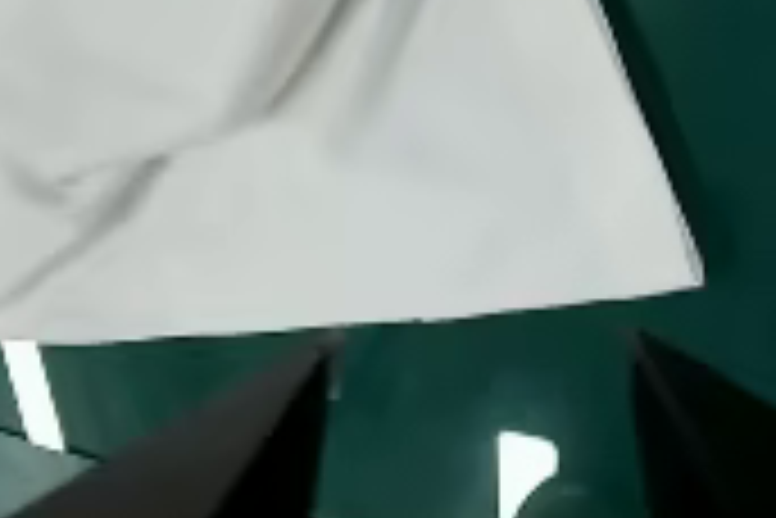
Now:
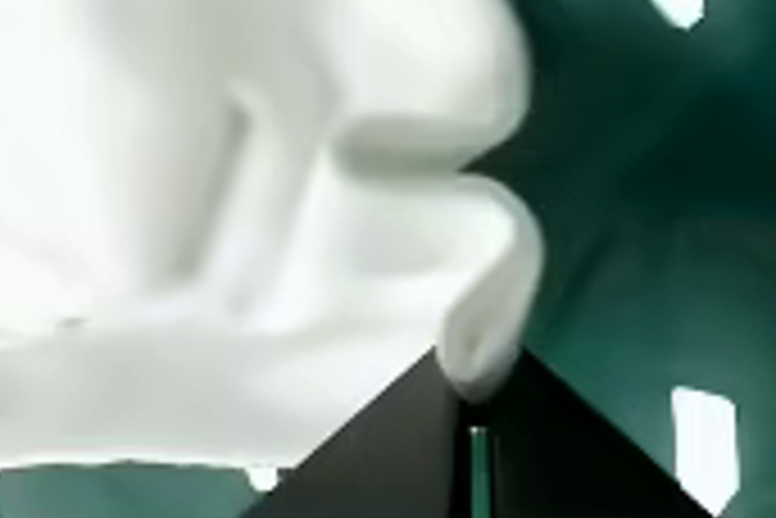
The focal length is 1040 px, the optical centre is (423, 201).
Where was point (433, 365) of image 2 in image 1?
on the gripper
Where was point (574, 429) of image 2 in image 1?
on the gripper
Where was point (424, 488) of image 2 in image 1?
on the gripper
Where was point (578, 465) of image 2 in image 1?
on the gripper
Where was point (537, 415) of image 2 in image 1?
on the gripper
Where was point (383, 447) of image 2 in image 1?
on the gripper
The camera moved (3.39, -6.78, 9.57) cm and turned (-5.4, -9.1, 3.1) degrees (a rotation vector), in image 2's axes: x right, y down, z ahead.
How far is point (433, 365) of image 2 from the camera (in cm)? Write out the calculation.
Match in image 1: it moves with the camera, so can't triangulate
Estimated depth ≈ 14.8 cm
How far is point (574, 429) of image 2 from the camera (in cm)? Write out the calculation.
Match in image 1: it moves with the camera, so can't triangulate
Estimated depth ≈ 12.4 cm
